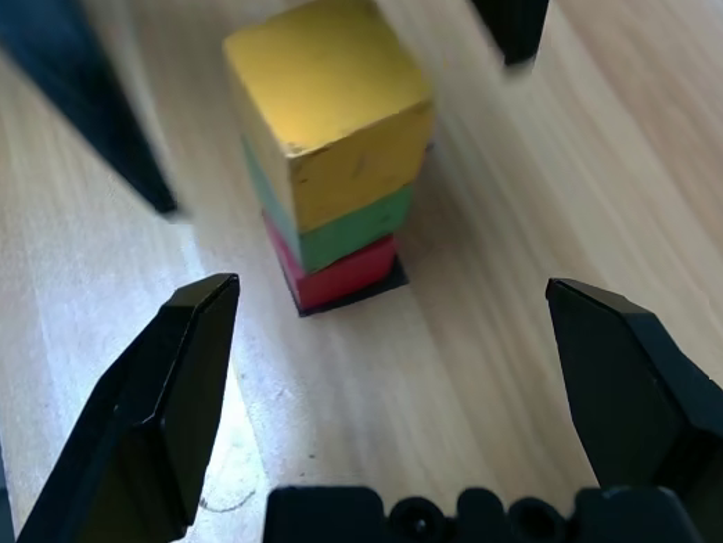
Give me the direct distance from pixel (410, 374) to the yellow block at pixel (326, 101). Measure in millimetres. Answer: Around 122 millimetres.
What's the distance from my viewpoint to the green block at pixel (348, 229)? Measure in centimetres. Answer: Around 17.2 centimetres.
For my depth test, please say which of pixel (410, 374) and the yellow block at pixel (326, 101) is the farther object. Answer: Pixel (410, 374).
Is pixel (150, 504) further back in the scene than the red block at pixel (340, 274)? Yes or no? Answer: No.
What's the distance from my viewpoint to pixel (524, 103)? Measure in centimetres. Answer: Around 27.3 centimetres.
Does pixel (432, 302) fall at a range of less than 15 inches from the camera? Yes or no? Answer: Yes.
